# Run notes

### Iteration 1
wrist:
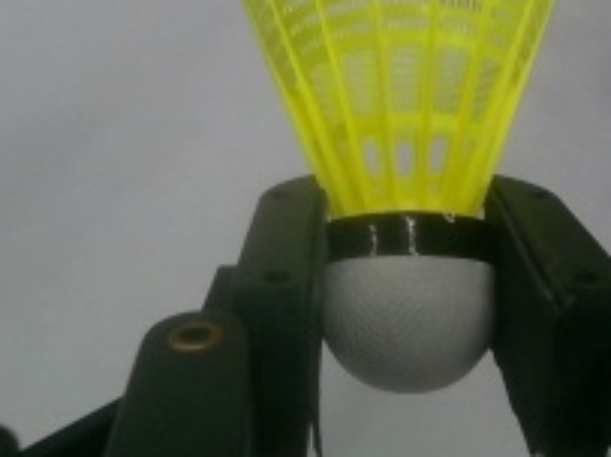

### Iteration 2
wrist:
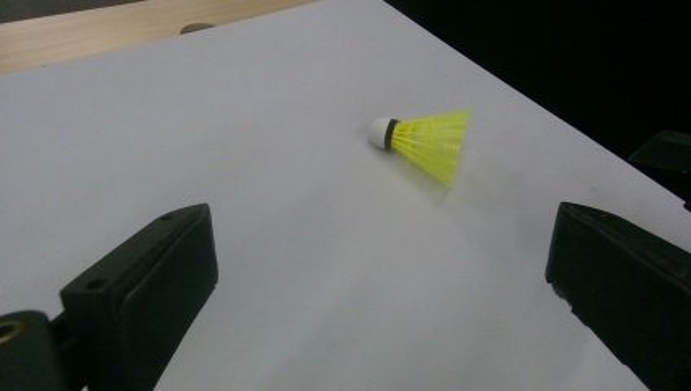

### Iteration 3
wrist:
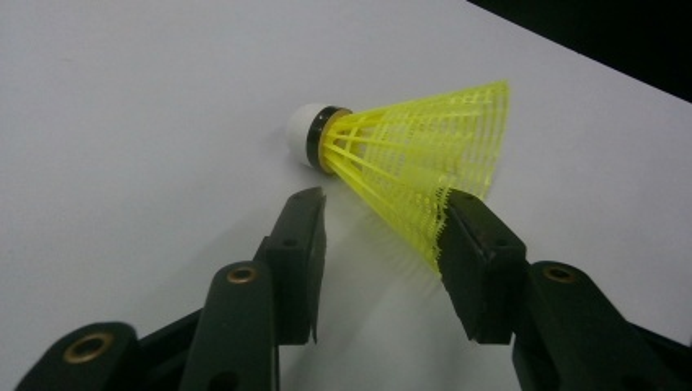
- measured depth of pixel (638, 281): 140 mm
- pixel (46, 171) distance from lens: 132 mm
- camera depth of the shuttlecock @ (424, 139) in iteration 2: 285 mm
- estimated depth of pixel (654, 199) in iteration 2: 365 mm
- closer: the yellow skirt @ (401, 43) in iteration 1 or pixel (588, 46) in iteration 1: the yellow skirt @ (401, 43) in iteration 1
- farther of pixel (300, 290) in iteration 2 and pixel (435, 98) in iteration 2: pixel (435, 98) in iteration 2
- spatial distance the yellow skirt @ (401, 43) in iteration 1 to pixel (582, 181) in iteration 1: 247 mm
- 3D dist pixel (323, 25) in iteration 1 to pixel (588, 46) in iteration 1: 296 mm
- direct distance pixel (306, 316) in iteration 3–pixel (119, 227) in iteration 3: 88 mm
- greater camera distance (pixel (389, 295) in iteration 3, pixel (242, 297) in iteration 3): pixel (389, 295) in iteration 3
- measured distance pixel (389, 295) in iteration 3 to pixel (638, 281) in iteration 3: 104 mm
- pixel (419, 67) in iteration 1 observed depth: 90 mm
